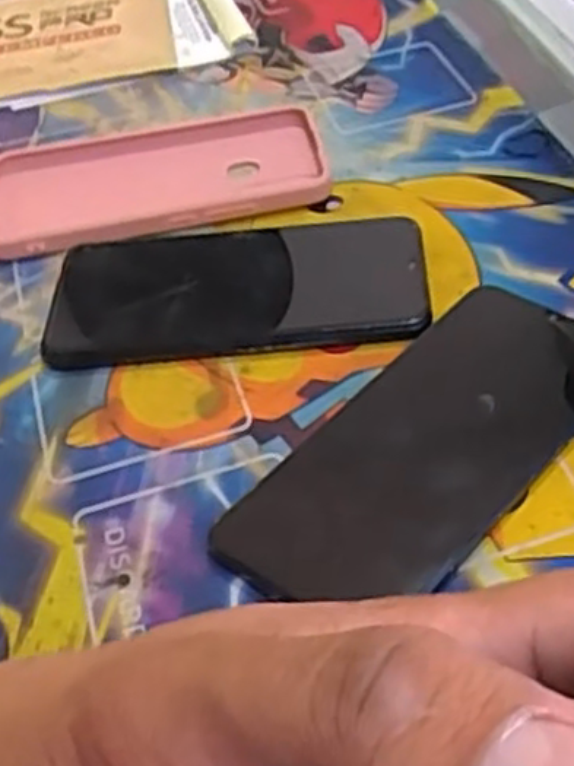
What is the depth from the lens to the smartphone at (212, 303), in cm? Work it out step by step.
Edges: (49, 310), (425, 276)
Physical size across the view ≈ 16.2 cm
Size in pixels = √((425 - 49)² + (310 - 276)²) = 378 px
Focal length ≈ 970 px
Depth = focal length × physical size / size in pixels = 970 × 16.2 / 378 = 41.6 cm
